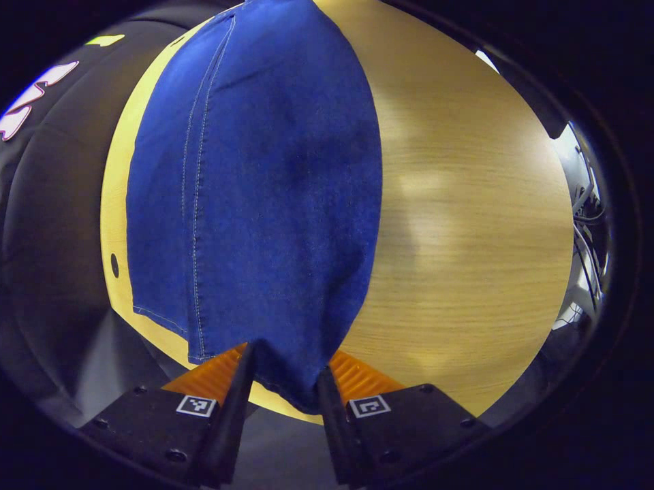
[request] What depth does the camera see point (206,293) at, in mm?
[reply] About 149 millimeters.
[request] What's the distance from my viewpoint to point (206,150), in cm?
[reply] About 14.4 centimeters.
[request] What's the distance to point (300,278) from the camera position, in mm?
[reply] About 126 millimeters.
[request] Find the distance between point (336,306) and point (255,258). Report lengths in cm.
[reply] About 6.3 centimeters.
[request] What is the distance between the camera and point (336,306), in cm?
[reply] About 12.2 centimeters.
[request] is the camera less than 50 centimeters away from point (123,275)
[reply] Yes.
